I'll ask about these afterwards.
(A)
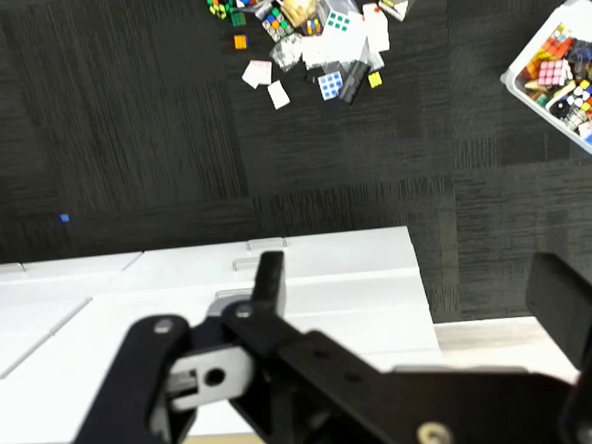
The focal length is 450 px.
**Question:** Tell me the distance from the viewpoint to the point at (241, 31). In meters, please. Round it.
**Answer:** 1.2

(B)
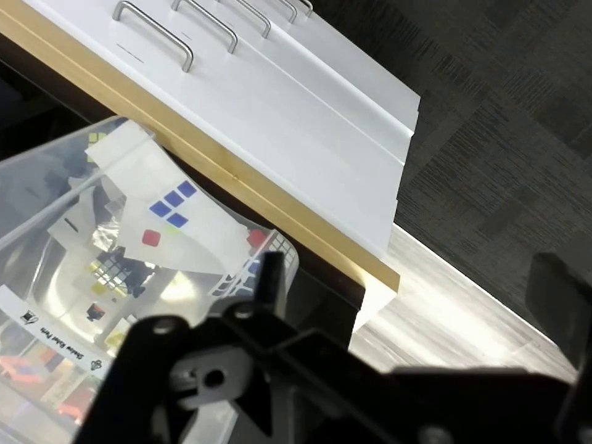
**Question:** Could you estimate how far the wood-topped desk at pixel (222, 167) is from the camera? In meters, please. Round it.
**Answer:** 0.5

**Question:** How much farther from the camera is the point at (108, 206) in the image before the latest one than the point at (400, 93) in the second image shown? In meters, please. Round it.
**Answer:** 0.4

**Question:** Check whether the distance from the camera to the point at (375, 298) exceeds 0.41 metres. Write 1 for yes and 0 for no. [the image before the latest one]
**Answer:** 1

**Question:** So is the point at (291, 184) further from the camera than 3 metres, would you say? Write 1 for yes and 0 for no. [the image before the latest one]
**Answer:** 0

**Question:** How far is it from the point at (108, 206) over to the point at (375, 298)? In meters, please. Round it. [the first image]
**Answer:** 1.0

